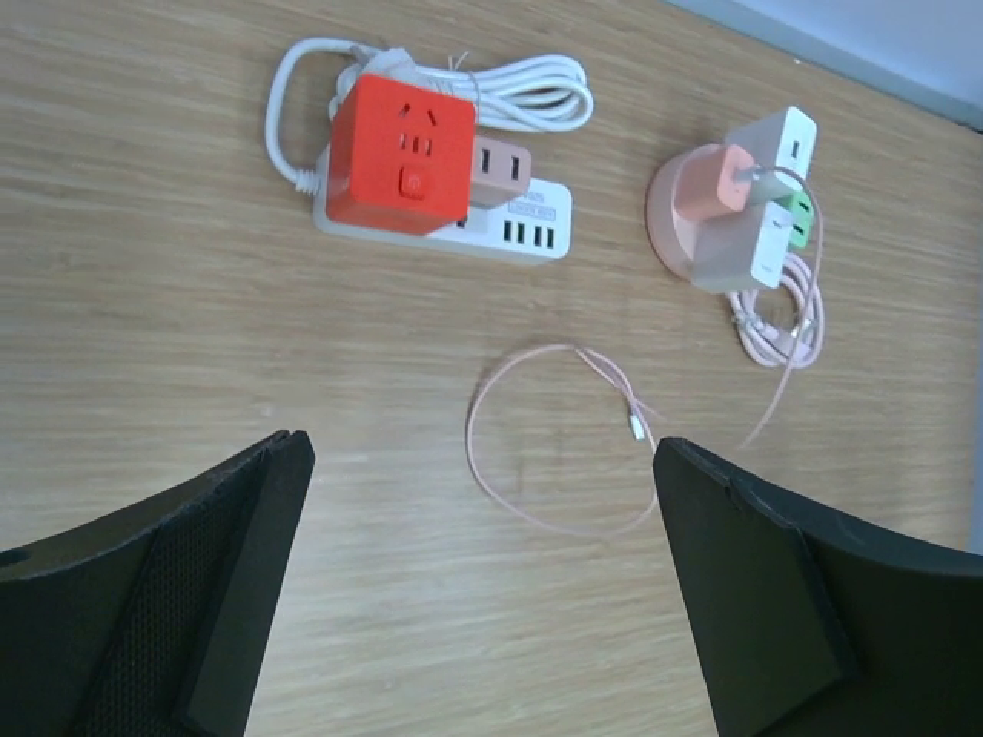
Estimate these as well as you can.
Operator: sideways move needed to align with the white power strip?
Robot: Right 25 mm
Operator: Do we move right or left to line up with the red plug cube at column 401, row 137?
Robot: Left
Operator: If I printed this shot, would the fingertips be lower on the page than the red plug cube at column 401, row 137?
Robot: Yes
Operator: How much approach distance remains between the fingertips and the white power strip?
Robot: 228 mm
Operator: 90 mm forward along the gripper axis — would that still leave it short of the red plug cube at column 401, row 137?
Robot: Yes
